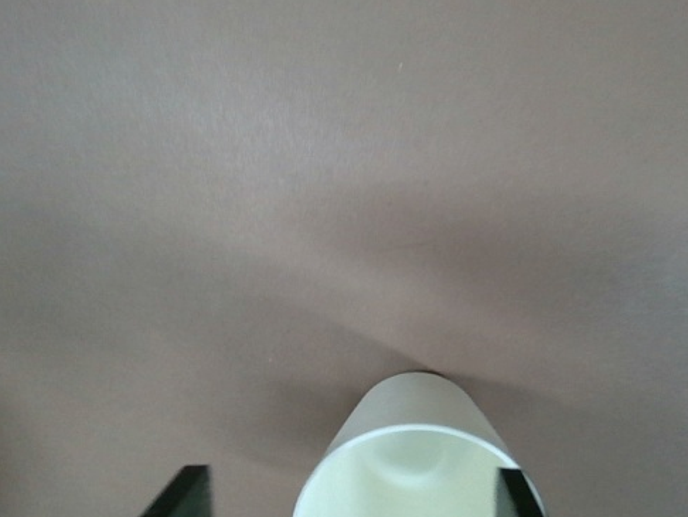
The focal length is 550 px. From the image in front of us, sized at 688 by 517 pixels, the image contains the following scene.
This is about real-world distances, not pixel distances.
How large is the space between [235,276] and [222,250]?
13 mm

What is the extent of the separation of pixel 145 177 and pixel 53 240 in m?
0.051

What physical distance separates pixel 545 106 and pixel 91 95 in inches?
7.42

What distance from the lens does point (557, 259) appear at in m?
0.225

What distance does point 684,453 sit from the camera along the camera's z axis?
0.744ft

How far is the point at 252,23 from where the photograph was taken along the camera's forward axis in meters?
0.231

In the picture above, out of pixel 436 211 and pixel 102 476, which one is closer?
pixel 436 211

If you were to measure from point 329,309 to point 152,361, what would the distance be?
85 mm

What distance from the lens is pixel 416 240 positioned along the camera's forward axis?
0.760 ft

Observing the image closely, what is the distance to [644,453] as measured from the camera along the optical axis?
0.751 ft

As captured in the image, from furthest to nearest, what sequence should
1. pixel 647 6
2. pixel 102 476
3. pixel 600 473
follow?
pixel 102 476 > pixel 600 473 > pixel 647 6

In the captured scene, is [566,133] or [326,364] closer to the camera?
[566,133]

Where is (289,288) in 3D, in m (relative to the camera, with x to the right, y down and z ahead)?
(-0.023, 0.013, 0.241)

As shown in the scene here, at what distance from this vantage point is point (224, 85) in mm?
235

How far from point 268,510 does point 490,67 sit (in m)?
0.219

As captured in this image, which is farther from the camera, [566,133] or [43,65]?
[43,65]

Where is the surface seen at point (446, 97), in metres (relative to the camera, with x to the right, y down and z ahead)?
(0.042, -0.065, 0.224)

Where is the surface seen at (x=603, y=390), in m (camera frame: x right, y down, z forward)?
(0.114, 0.058, 0.228)

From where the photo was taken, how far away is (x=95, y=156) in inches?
9.65

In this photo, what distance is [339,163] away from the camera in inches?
9.15

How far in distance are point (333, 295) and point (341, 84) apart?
8.7 centimetres

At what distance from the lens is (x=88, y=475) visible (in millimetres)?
262

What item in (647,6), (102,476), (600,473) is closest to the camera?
(647,6)
